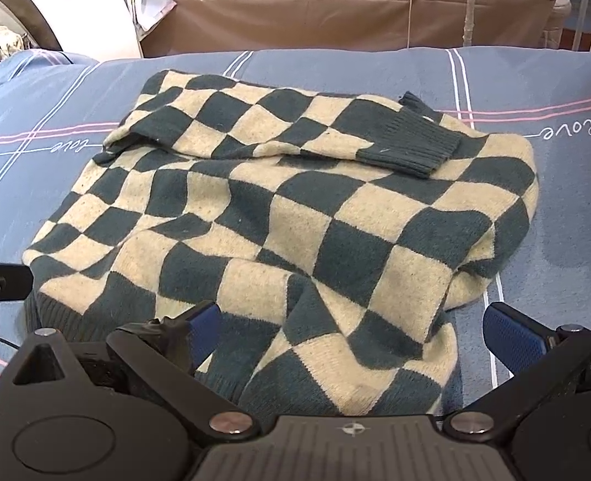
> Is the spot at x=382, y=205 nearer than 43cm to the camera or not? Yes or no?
Yes.
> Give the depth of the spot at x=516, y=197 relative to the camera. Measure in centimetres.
25cm.
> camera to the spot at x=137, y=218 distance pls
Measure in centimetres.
36cm.
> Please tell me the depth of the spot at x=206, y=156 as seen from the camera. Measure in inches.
16in.
